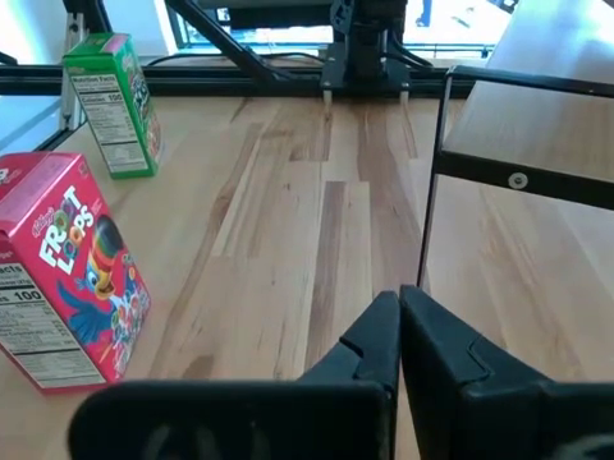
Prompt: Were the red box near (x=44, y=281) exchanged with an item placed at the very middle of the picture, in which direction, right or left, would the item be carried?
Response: left

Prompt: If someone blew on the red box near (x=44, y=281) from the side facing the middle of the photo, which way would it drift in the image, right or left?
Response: left

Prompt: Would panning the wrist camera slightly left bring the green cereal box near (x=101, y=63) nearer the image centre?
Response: yes

